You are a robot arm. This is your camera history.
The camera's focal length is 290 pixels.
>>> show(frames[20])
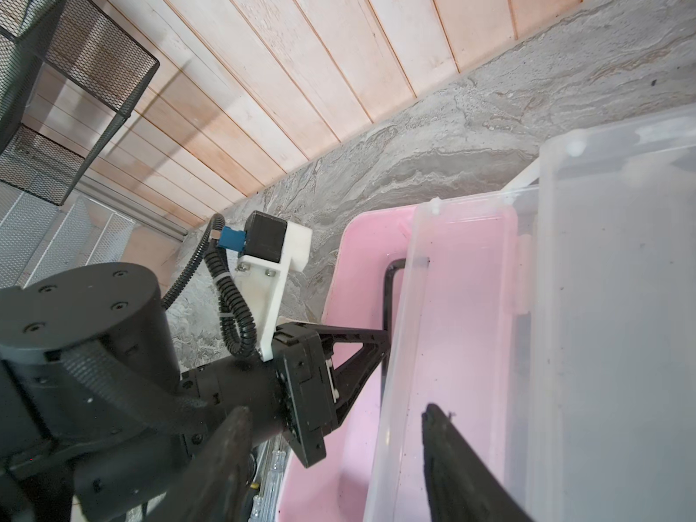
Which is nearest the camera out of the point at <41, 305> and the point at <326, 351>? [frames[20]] point at <41, 305>
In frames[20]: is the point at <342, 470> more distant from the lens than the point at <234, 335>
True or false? true
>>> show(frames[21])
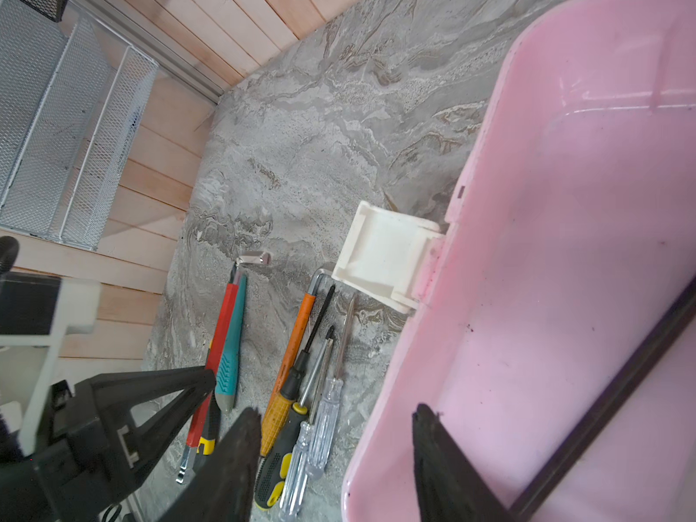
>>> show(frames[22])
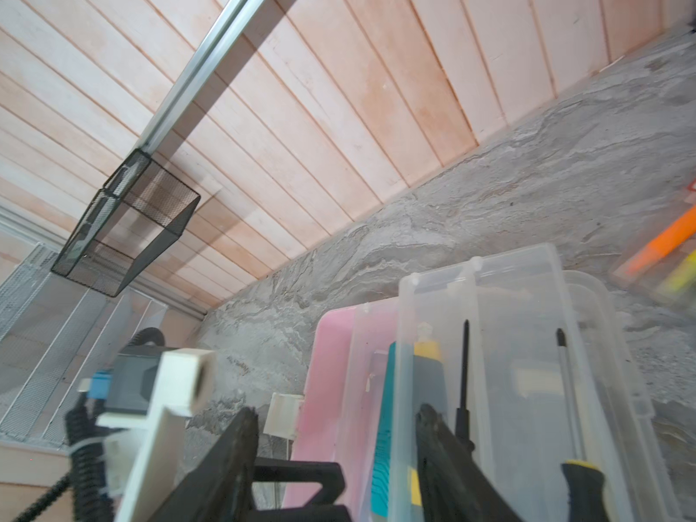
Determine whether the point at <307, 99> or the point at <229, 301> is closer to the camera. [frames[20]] point at <229, 301>
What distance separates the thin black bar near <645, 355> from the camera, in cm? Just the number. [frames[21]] 14.8
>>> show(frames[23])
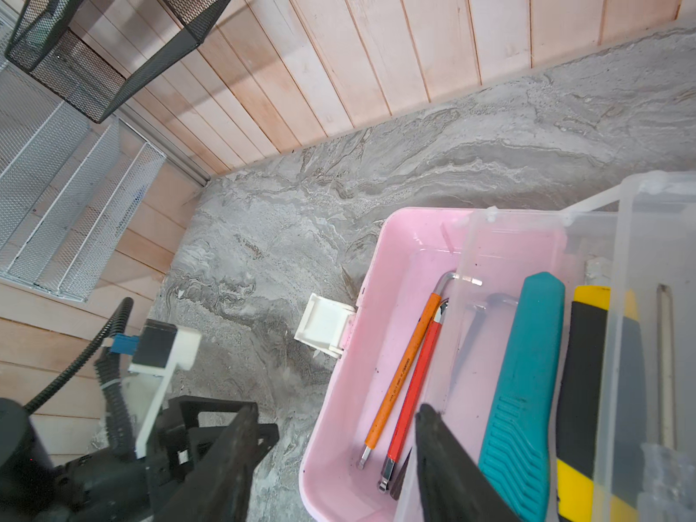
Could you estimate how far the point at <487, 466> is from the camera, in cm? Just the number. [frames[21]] 17.6
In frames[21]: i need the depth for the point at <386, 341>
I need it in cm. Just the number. 23.9
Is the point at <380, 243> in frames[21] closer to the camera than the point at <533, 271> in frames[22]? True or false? true
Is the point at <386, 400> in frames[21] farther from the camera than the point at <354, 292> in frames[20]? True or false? false
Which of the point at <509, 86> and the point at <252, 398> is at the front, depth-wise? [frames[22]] point at <509, 86>
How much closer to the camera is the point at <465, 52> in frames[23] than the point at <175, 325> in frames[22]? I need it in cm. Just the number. 46.3
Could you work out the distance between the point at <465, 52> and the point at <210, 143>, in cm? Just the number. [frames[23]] 57.6
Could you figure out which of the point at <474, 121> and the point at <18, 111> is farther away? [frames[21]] point at <18, 111>
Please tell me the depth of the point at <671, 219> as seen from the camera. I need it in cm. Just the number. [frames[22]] 29.5
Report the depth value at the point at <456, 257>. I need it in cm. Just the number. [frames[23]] 33.5
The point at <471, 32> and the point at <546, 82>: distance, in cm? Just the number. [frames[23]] 11.8
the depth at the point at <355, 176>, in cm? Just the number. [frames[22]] 58.5
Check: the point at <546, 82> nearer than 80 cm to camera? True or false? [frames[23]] true
